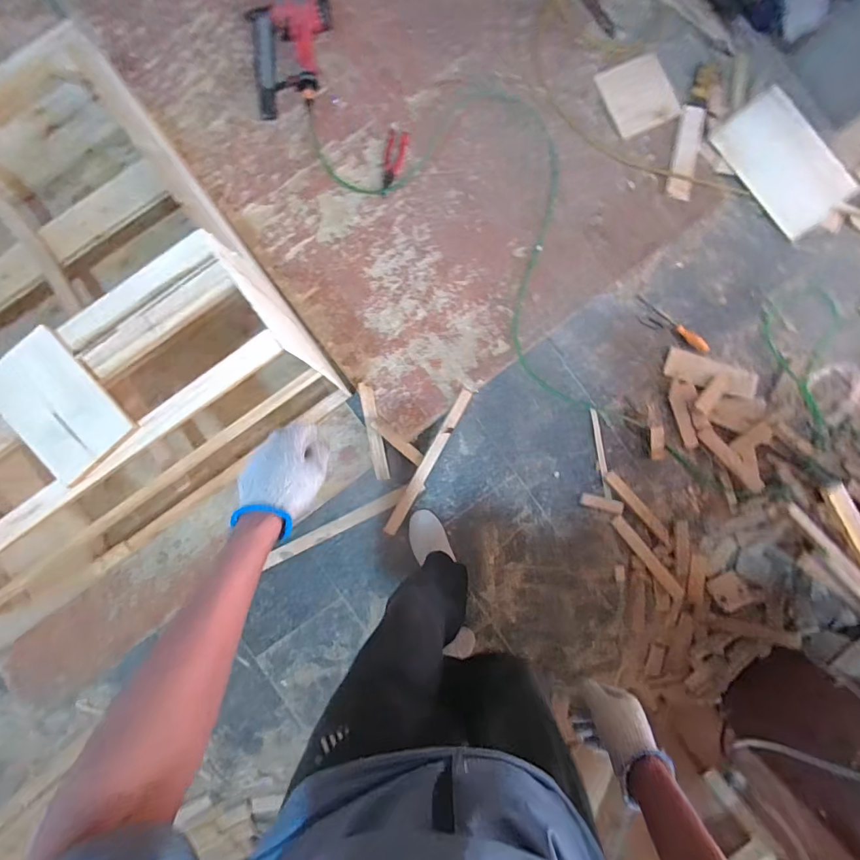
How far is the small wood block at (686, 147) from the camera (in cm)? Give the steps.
Opposite edges: (696, 105), (676, 200)
Physical span ~ 26.9 cm
Span in pixels = sqrt((696 - 676)**2 + (200 - 105)**2) = 97 px
Focal length ~ 450 px
Distance from the camera = focal length * physical span / span in pixels = 450 * 26.9 / 97 = 124.8 cm
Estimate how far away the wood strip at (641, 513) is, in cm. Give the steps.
Opposite edges: (606, 473), (670, 543)
Physical span ~ 26.5 cm
Span in pixels = sqrt((670 - 606)**2 + (543 - 473)**2) = 95 px
Distance from the camera = focal length * physical span / span in pixels = 450 * 26.5 / 95 = 125.5 cm
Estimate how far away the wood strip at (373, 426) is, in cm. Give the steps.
Opposite edges: (363, 382), (384, 481)
Physical span ~ 27.6 cm
Span in pixels = sqrt((384 - 363)**2 + (481 - 382)**2) = 101 px
Distance from the camera = focal length * physical span / span in pixels = 450 * 27.6 / 101 = 123.0 cm
